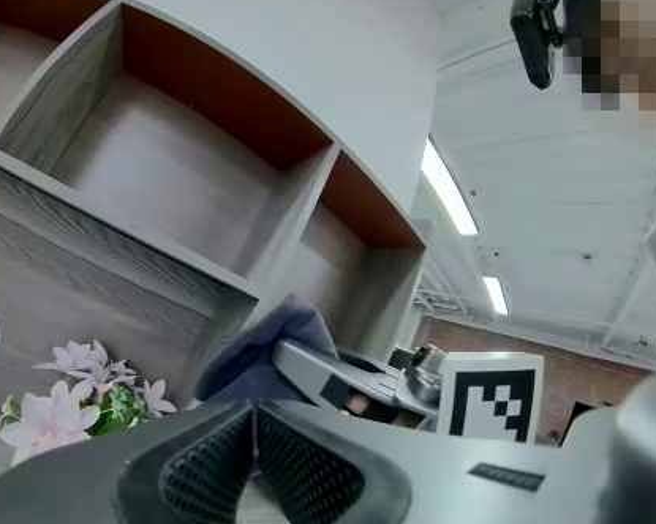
Q: checking depth order, the surface at 241,483 or the surface at 98,125 nearer the camera?
A: the surface at 241,483
Q: Check whether the surface at 424,423 lies at a greater depth than the surface at 120,384.
A: no
Q: What depth would a depth sensor at the camera report for the surface at 346,355, in cm?
A: 22 centimeters
Q: What's the camera's distance to the surface at 211,70, in cm?
A: 22 centimeters
Q: the depth at the surface at 226,505, in cm?
A: 6 centimeters
